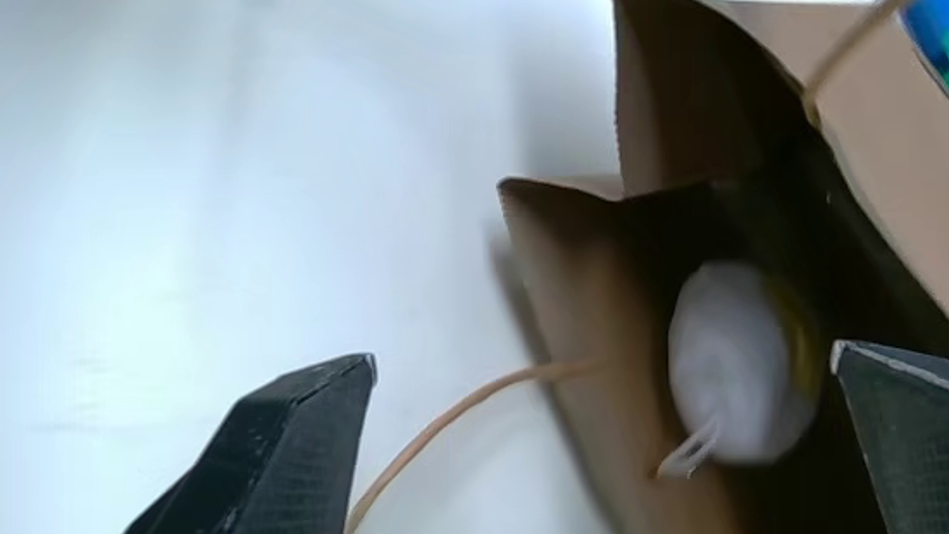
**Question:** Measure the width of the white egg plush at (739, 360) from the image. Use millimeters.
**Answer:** 48 mm

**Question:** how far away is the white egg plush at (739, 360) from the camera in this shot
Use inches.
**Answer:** 8.2 in

